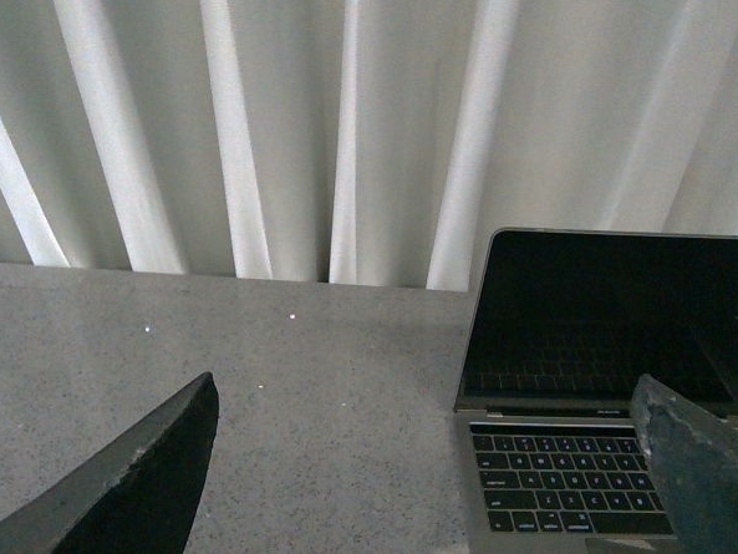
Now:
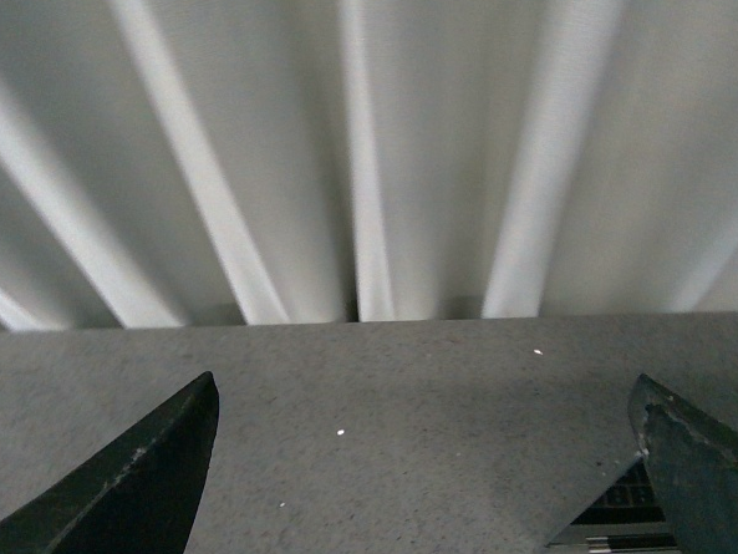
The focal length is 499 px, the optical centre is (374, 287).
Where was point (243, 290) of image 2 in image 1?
[241, 238]
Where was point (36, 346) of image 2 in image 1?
[57, 276]
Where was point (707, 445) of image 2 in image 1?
on the gripper
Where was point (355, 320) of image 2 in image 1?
[325, 284]
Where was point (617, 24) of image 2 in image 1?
[513, 59]
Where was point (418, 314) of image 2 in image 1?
[375, 279]
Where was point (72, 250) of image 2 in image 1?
[118, 184]
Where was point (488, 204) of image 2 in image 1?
[433, 188]
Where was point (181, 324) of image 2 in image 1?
[182, 271]
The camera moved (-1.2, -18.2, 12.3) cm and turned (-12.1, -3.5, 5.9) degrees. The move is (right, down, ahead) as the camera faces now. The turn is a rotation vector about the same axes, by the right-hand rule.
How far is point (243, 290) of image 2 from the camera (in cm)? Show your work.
In image 1: (241, 238)
Lens distortion: small
With the camera's turn undone = (241, 238) rotated by (12.1, 3.5, -5.9) degrees = (259, 142)
Shift in y = 142 - 290 = -148 px
Pixels from centre = 142 - 287 = -145 px
Depth = (focal length × move down - pixels from centre × move ahead) / shift = (499 × (-18.2) - (-145) × 12.3) / (-148) = (-9081.8 - (-1783.5)) / (-148) = -7298.3 / (-148) = 49.3 cm
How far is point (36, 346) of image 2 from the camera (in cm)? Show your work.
In image 1: (57, 276)
Lens distortion: small
With the camera's turn undone = (57, 276) rotated by (12.1, 3.5, -5.9) degrees = (88, 202)
Shift in y = 202 - 346 = -144 px
Pixels from centre = 202 - 287 = -85 px
Depth = (focal length × move down - pixels from centre × move ahead) / shift = (499 × (-18.2) - (-85) × 12.3) / (-144) = (-9081.8 - (-1045.5)) / (-144) = -8036.3 / (-144) = 55.8 cm
